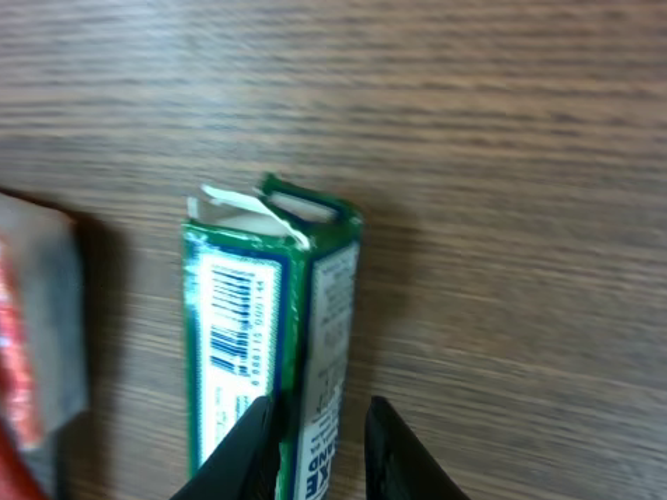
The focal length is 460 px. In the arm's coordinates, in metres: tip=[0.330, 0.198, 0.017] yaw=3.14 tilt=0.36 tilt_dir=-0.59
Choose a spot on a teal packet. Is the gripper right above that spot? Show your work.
Teal packet: pixel (272, 242)
Where the gripper would land: (330, 399)
Error right in the image ≈ -0.009 m
Error up in the image ≈ 0.037 m
Image right, in the arm's axes = (cos(yaw), sin(yaw)) = (cos(3.14), sin(3.14)) = (-1.000, 0.002)
Image up, in the arm's axes = (-sin(yaw), cos(yaw)) = (-0.002, -1.000)
Move = error right · image right + error up · image up = -0.009 · (-1.000, 0.002) + 0.037 · (-0.002, -1.000) = (0.009, -0.037) m
Goal = tip + move = (0.330, 0.198) + (0.009, -0.037) = (0.339, 0.161) m
Distance to move = √(0.009² + (-0.037)²) = 0.038 m
Lined up (within 0.02 m)? 0.038 ≥ 0.02, so no
